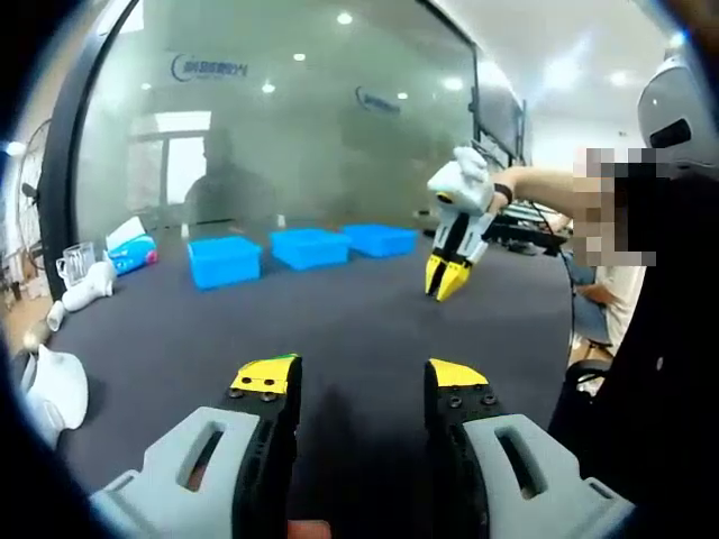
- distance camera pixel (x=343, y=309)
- I'd estimate 0.285 metres.
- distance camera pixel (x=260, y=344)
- I'd estimate 0.201 metres.
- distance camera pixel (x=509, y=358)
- I'd estimate 0.183 metres.
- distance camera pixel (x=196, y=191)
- I'd estimate 0.479 metres.
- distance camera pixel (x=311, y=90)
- I'd estimate 0.605 metres.
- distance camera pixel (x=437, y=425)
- I'd estimate 0.063 metres.
